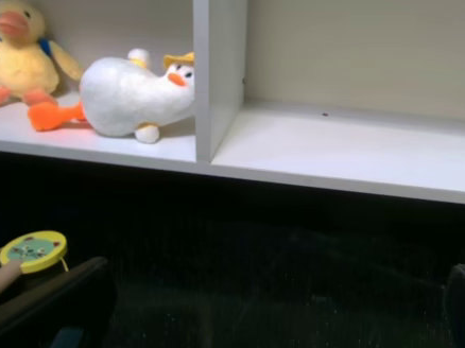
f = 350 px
**How far are the gripper fingertips from the wooden rattle drum? I need it in cm. Leave out the unit.**
29.7

**How far are the gripper fingertips from the yellow plush duck? I need it in cm. Leave out the unit.**
43.1

